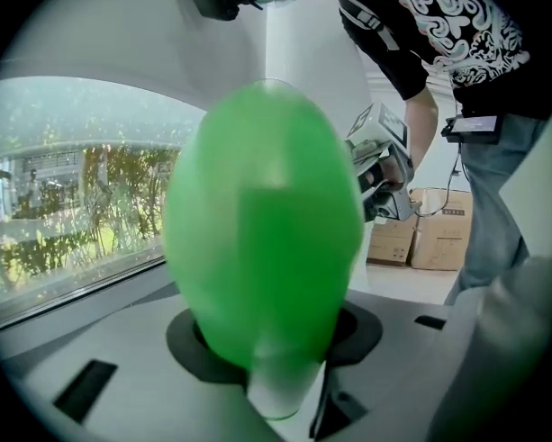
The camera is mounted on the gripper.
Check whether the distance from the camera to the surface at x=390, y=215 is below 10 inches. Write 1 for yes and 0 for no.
1
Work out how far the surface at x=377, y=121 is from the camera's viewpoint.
The range from the camera to the surface at x=377, y=121 is 4.4 inches.
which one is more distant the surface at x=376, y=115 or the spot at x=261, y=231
Comparing how far the surface at x=376, y=115 and the spot at x=261, y=231 are from the camera, the farther is the surface at x=376, y=115.
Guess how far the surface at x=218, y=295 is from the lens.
The depth at the surface at x=218, y=295 is 1.9 inches.
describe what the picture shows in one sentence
A fisheye view of a glossy green rounded object right in front of the camera, with a window onto greenery on the left and a person in a black patterned shirt holding a white and grey device on the right, near some cardboard boxes.
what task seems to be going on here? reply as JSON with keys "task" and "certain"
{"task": "holding a green rounded object up close in the gripper, next step not clear", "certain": false}
